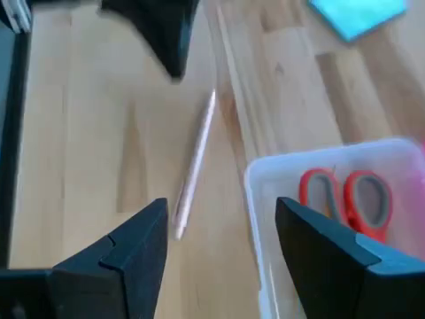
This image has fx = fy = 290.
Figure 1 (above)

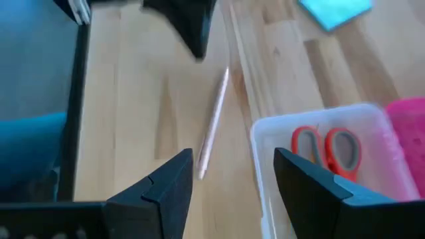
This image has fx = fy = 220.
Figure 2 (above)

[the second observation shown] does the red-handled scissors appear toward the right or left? Right.
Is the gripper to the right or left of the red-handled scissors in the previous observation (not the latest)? Left.
